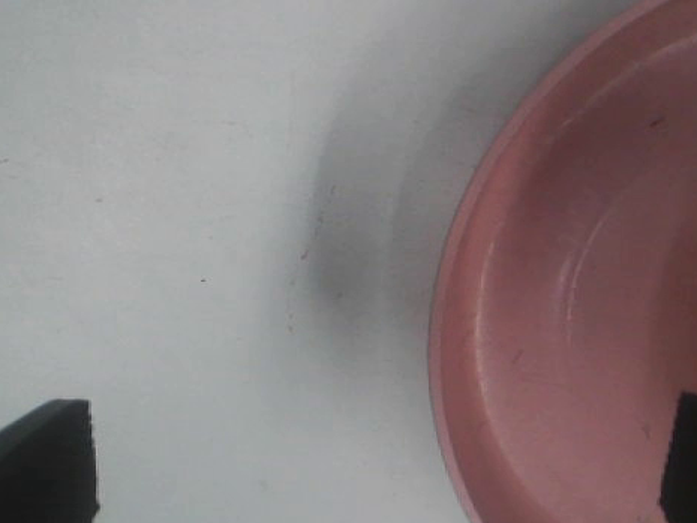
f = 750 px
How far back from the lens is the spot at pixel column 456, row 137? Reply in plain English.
It's about 222 millimetres away.
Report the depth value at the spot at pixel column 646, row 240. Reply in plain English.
220 millimetres.
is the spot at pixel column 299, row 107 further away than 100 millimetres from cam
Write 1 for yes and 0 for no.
1
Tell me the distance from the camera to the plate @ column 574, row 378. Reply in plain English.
Close to 226 millimetres.
